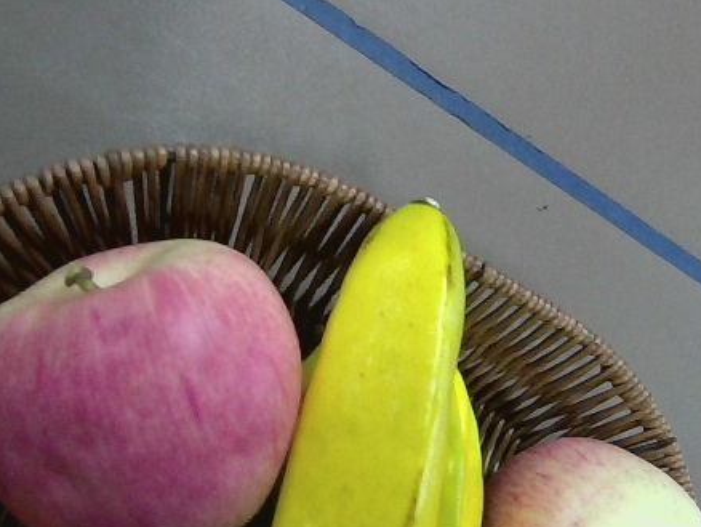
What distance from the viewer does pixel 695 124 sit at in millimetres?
365

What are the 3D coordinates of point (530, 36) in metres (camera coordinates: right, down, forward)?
(0.077, -0.098, 0.327)

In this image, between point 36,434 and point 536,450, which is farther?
point 536,450

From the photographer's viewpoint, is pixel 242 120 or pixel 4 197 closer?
pixel 4 197

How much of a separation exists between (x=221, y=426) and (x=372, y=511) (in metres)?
0.039

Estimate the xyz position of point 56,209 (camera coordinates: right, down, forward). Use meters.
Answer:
(-0.080, -0.015, 0.201)

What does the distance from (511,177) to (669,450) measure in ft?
0.408

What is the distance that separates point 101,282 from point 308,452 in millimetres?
65

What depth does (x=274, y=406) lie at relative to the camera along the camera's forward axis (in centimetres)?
17.3

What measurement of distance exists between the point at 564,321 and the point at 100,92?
0.577 ft

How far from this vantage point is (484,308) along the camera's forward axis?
255mm

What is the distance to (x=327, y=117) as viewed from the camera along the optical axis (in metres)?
0.281

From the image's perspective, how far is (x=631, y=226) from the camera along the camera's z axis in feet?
1.118

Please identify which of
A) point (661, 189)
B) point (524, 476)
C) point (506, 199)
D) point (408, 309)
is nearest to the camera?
point (408, 309)

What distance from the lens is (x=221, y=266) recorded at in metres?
0.178

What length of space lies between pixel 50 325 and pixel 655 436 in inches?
8.71

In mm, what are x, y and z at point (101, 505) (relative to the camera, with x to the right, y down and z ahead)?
(-54, 52, 157)

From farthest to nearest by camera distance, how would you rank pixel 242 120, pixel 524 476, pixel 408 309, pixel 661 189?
1. pixel 661 189
2. pixel 242 120
3. pixel 524 476
4. pixel 408 309

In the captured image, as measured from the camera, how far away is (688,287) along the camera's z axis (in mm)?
353

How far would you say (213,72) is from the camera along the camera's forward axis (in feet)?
0.865

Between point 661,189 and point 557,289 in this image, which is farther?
point 661,189

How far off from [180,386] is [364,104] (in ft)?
0.531

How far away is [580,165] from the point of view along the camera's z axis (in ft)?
1.088
